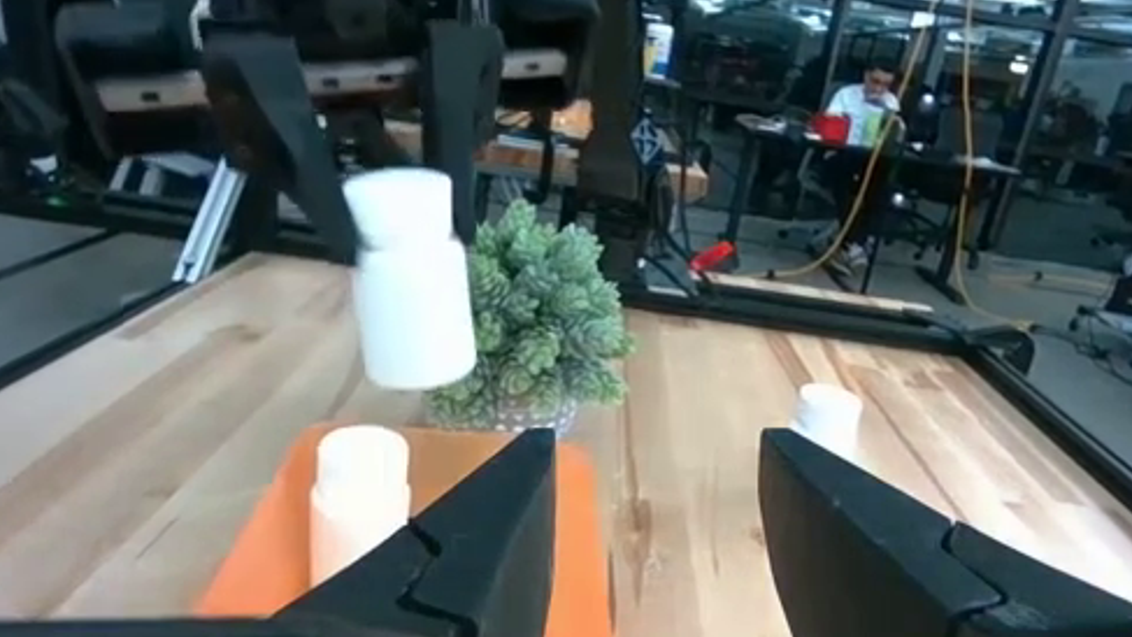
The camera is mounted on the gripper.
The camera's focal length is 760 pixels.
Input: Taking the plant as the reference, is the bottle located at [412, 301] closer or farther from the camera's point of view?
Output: Closer.
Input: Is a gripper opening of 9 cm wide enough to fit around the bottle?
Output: Yes.
